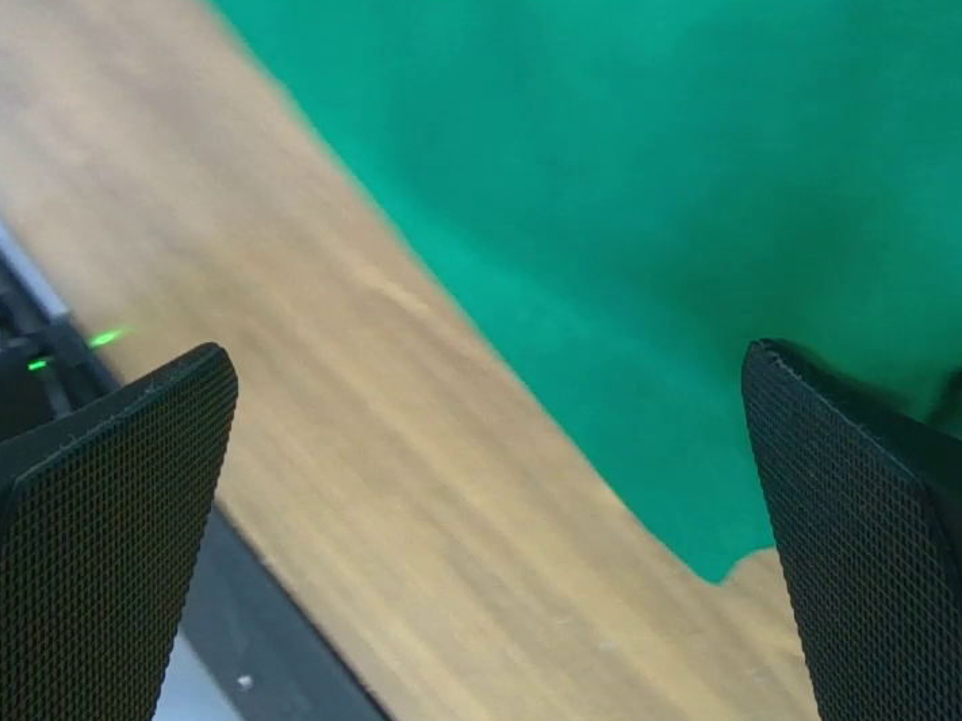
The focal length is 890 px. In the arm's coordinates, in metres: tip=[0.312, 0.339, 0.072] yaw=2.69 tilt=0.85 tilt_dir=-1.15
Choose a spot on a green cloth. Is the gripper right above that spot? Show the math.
Green cloth: pixel (847, 53)
Where the gripper would land: (640, 284)
Gap right in the picture: about 0.038 m
Gap up in the picture: about 0.050 m
Picture right, in the arm's axes = (cos(yaw), sin(yaw)) = (cos(2.69), sin(2.69)) = (-0.900, 0.436)
Picture up, in the arm's axes = (-sin(yaw), cos(yaw)) = (-0.436, -0.900)
Move = gap right * picture right + gap up * picture up = 0.038 * (-0.900, 0.436) + 0.050 * (-0.436, -0.900) = (-0.056, -0.028) m
New position = tip + move = (0.312, 0.339) + (-0.056, -0.028) = (0.256, 0.311) m
Length of the move = sqrt((-0.056)^2 + (-0.028)^2) = 0.063 m
Lined up (within 0.02 m)? 0.063 >= 0.02, so no
